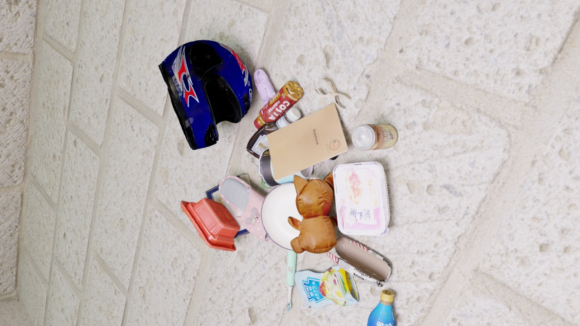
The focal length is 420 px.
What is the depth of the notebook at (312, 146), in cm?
106.8
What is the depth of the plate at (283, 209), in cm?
113.3
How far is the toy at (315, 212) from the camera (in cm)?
104.2
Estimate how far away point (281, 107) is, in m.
1.137
